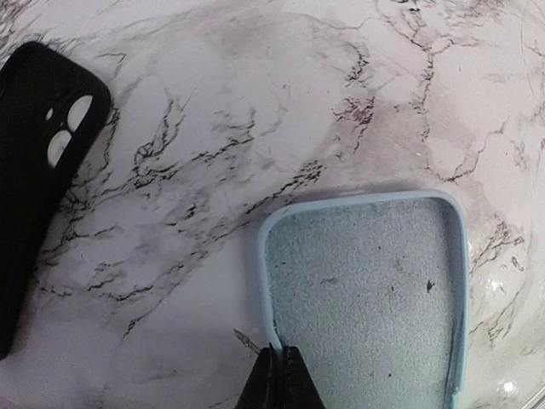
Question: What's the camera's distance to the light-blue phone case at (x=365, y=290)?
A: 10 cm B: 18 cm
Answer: A

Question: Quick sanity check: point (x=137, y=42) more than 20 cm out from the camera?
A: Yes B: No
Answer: B

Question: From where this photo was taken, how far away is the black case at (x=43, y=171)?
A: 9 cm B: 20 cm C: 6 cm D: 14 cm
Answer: A

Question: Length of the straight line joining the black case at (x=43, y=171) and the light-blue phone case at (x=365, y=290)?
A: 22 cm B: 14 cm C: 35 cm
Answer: B

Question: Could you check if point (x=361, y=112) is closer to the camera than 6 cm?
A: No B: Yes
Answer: A

